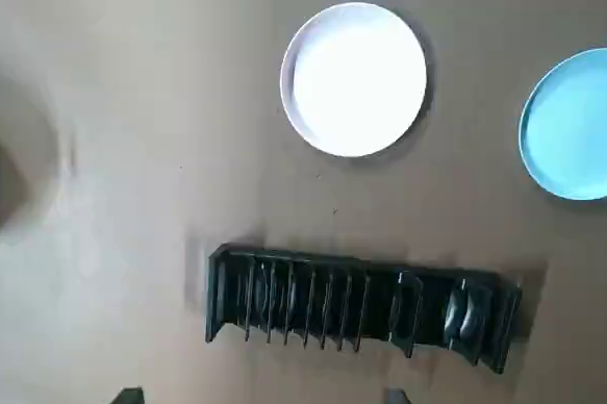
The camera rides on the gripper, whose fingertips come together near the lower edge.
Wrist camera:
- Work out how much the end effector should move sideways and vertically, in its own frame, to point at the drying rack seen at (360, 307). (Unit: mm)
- You'd move 107 millimeters right and 69 millimeters down.
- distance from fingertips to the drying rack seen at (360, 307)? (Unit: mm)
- Close to 418 millimeters.
